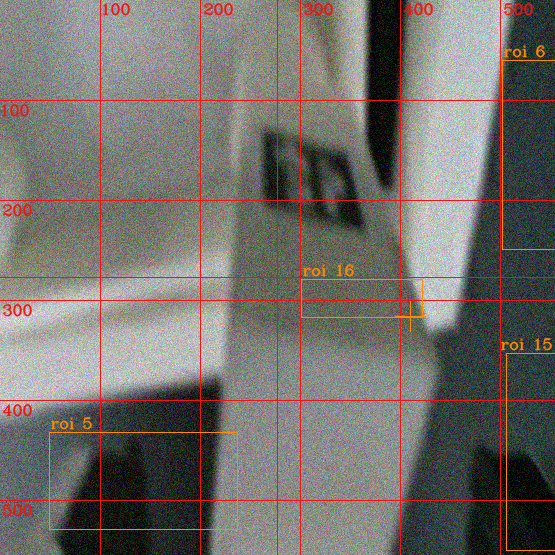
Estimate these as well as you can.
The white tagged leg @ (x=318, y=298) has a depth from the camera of 2.4 inches.
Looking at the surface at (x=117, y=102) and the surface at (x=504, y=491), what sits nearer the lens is the surface at (x=504, y=491).
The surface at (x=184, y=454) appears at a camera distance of 9.2 inches.
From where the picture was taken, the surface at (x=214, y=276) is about 5.8 inches away.
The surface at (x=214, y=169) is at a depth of 6.3 inches.
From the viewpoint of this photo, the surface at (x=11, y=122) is 5.8 inches away.
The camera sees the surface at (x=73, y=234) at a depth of 6.4 inches.
